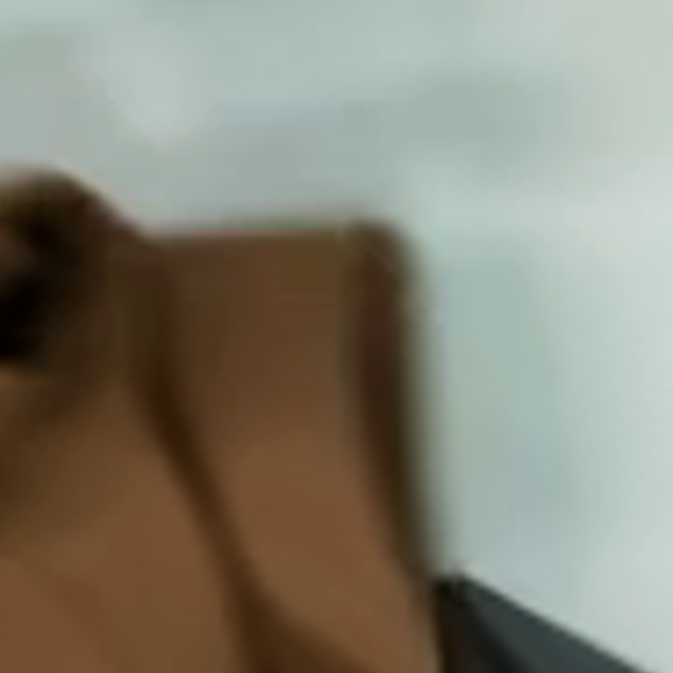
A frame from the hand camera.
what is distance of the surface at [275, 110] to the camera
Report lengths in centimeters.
21.5 cm

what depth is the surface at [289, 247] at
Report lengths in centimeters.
22.0 cm

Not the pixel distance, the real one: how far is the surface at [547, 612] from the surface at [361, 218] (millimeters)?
61 mm

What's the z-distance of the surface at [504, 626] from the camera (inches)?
7.2 in

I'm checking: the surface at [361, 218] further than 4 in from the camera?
yes

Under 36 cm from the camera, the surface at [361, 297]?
yes

